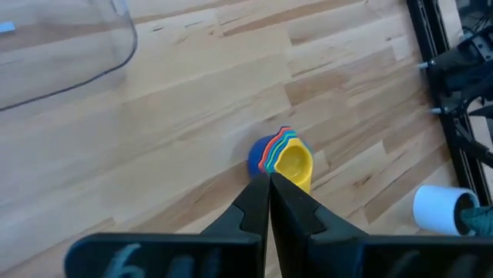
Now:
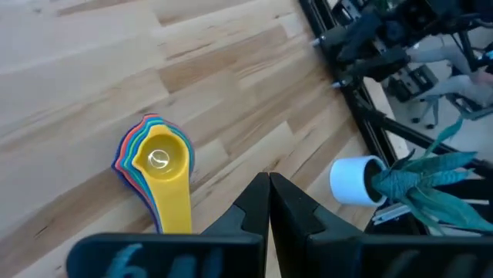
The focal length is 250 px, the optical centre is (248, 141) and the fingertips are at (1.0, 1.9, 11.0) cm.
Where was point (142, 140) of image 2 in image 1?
[282, 149]
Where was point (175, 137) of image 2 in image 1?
[304, 149]
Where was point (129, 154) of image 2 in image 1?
[270, 159]
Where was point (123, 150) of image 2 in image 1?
[266, 154]
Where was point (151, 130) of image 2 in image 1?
[289, 141]
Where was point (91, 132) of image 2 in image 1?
[234, 132]
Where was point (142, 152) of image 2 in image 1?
[281, 159]
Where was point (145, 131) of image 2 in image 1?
[284, 142]
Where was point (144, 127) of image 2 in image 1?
[283, 137]
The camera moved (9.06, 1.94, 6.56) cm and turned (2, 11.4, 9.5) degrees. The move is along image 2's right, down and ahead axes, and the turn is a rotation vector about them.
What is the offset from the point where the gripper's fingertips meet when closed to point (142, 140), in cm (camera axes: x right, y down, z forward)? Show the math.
Match in image 1: (282, 149)
Lens distortion: small
Without the rotation = (282, 149) rotated by (-2, -11.4, -9.5) degrees = (234, 156)
Parallax in x = 234 - 142 = 92 px
Pixels from centre = 234 - 248 = -14 px
Depth = (focal length * move right - pixels from centre * move ahead) / parallax = (250 * 9.06 - (-14) * 6.56) / 92 = (2265 - (-91.84)) / 92 = 2356.84 / 92 = 25.6 cm
Right of the camera = (x - centre x) * depth / focal length = (142 - 248) * 25.6 / 250 = -10.9 cm
Down from the camera = (y - centre y) * depth / focal length = (140 - 141) * 25.6 / 250 = -0.1 cm
From the fingertips = (right, down, depth) - fingertips = (-10.9, -0.1, 25.6) - (1.0, 1.9, 11.0) = (-11.9, -2.0, 14.6) cm
Between the fingers? no
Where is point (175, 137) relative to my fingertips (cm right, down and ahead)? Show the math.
Match in image 1: (304, 149)
Lens distortion: small
Without the rotation = (304, 149) rotated by (-2, -11.4, -9.5) degrees = (255, 152)
Parallax in x = 255 - 175 = 80 px
Pixels from centre = 255 - 248 = 7 px
Depth = (focal length * move right - pixels from centre * move ahead) / parallax = (250 * 9.06 - 7 * 6.56) / 80 = (2265 - 45.92) / 80 = 2219.08 / 80 = 27.7 cm
Right of the camera = (x - centre x) * depth / focal length = (175 - 248) * 27.7 / 250 = -8.1 cm
Down from the camera = (y - centre y) * depth / focal length = (137 - 141) * 27.7 / 250 = -0.4 cm
From the fingertips = (right, down, depth) - fingertips = (-8.1, -0.4, 27.7) - (1.0, 1.9, 11.0) = (-9.1, -2.3, 16.7) cm
Between the fingers? no
